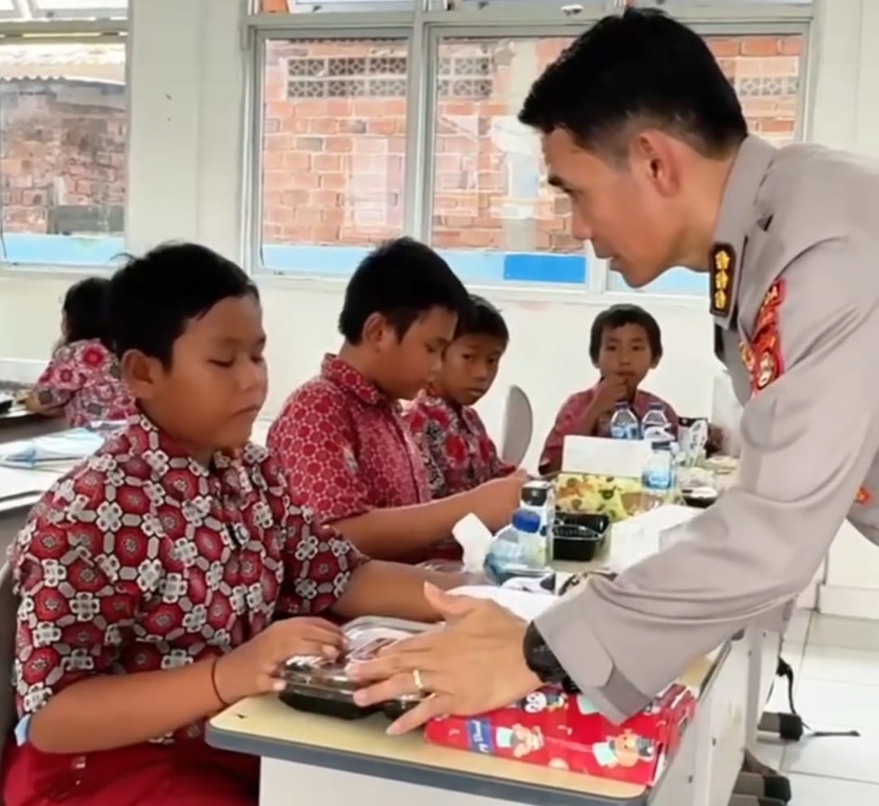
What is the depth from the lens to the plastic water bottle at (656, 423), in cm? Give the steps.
Edge pixels: (658, 404), (658, 442)
Actual size across the line of sight: about 11.1 cm
Size in the image = 442 - 404 = 38 px
Focal length: about 1170 px
Distance from the camera = focal length * actual size / size in the image = 1170 * 11.1 / 38 = 341.8 cm
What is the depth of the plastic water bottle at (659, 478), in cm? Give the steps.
Edge pixels: (654, 440), (651, 508)
Actual size across the line of sight: about 15.0 cm
Size in the image = sqrt((654 - 651)^2 + (508 - 440)^2) = 68 px
Distance from the camera = focal length * actual size / size in the image = 1170 * 15.0 / 68 = 258.1 cm
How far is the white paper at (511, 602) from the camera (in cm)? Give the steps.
Edge pixels: (451, 592), (552, 605)
Actual size across the line of sight: about 12.5 cm
Size in the image = sqrt((552 - 451)^2 + (605 - 592)^2) = 102 px
Distance from the camera = focal length * actual size / size in the image = 1170 * 12.5 / 102 = 143.4 cm
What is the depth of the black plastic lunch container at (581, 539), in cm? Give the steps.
Edge pixels: (552, 530), (607, 530)
Actual size across the line of sight: about 9.0 cm
Size in the image = 607 - 552 = 55 px
Distance from the camera = focal length * actual size / size in the image = 1170 * 9.0 / 55 = 191.5 cm
